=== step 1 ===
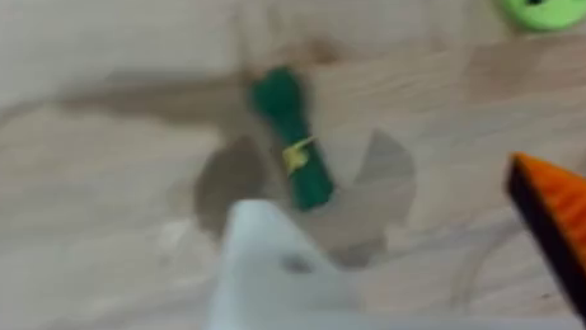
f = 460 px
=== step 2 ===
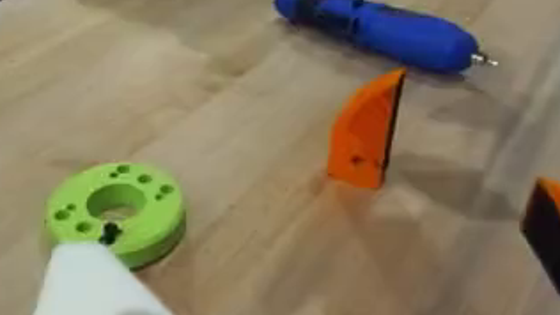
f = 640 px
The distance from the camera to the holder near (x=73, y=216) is 0.393 m.
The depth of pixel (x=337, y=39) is 0.648 m.
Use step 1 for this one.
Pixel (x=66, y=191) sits 0.312 m from the camera.
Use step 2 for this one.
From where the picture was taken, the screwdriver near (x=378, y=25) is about 0.598 m away.
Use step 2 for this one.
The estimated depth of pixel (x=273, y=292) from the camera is 0.380 m.
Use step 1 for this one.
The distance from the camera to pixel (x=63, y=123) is 0.308 m.
